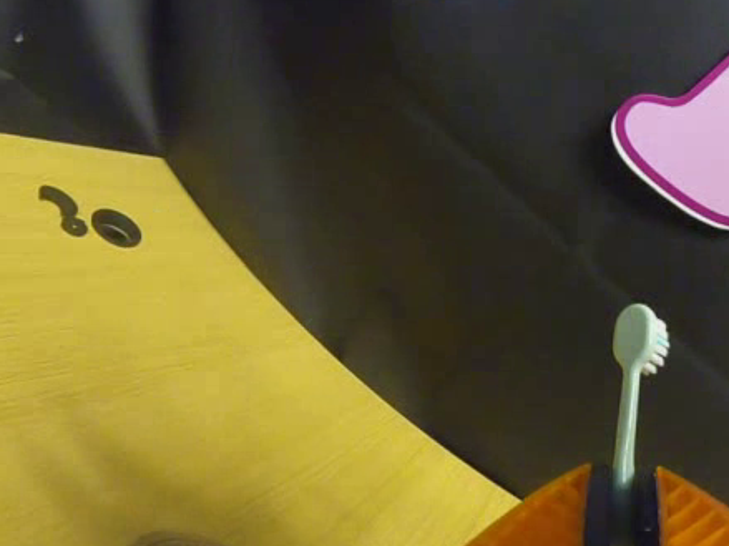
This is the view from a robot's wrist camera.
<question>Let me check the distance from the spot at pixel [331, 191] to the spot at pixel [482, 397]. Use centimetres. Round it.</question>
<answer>22cm</answer>
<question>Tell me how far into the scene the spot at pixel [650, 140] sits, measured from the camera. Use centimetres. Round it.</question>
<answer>28cm</answer>
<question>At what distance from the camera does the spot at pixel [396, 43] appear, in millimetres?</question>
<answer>369mm</answer>
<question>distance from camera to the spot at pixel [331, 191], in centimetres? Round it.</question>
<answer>44cm</answer>
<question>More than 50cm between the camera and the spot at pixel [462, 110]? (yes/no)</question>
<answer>No</answer>
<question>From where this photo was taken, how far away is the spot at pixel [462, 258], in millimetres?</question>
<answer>382mm</answer>
